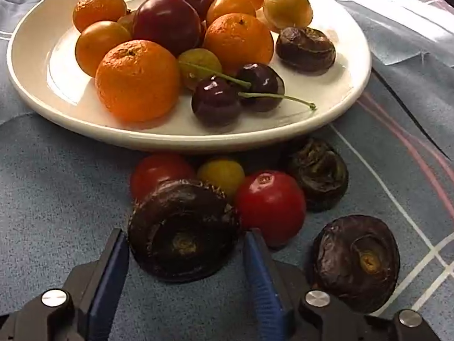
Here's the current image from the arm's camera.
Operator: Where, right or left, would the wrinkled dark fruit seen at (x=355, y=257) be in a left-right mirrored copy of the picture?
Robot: left
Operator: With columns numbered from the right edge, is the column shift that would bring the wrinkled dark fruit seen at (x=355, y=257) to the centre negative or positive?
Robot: positive
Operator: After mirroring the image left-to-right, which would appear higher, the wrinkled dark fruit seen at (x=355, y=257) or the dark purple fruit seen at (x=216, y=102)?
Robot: the dark purple fruit
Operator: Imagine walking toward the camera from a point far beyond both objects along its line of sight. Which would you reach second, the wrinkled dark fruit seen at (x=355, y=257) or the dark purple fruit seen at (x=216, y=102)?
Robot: the wrinkled dark fruit
